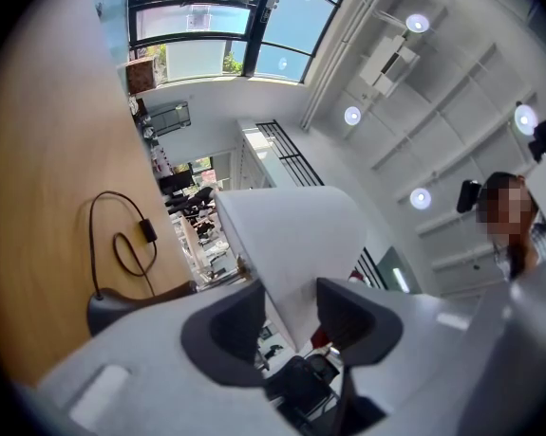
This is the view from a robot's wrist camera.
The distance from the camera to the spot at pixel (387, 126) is 305 cm.
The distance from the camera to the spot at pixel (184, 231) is 216 cm.
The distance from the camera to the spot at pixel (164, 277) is 31 cm.
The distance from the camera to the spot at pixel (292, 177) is 330 cm.
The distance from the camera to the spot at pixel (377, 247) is 301 cm.
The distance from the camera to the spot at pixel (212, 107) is 273 cm.
